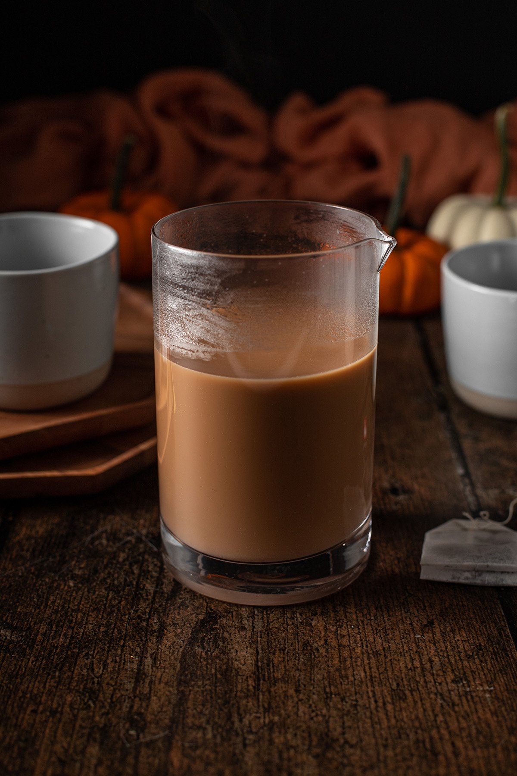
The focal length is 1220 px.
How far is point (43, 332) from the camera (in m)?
0.540
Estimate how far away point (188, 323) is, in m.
0.439
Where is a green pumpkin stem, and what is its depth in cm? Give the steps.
Position in the image: (398, 195)
Opposite edges: (390, 233), (408, 154)
Span in pixels = √((408 - 390)² + (233 - 154)²) = 81 px
Real span ≈ 5.1 cm
Distance from the camera = focal length · real span / span in pixels = 1220 · 5.1 / 81 = 76.8 cm
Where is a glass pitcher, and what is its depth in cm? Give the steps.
Position in the image: (266, 395)
Opposite edges: (263, 604), (266, 200)
Span in pixels = √((266 - 263)² + (604 - 200)²) = 404 px
Real span ≈ 14.9 cm
Distance from the camera = focal length · real span / span in pixels = 1220 · 14.9 / 404 = 45.0 cm
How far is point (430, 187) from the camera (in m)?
0.878
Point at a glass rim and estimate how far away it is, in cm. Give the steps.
Position in the image: (272, 255)
Opposite edges: (151, 232), (386, 232)
Span in pixels = 386 - 151 = 235 px
Real span ≈ 8.3 cm
Distance from the camera = focal length · real span / span in pixels = 1220 · 8.3 / 235 = 43.1 cm
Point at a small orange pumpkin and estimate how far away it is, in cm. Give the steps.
Position in the image: (410, 263)
Opposite edges: (405, 156), (412, 314)
Span in pixels = √((412 - 405)² + (314 - 156)²) = 158 px
Real span ≈ 9.8 cm
Distance from the camera = focal length · real span / span in pixels = 1220 · 9.8 / 158 = 75.7 cm
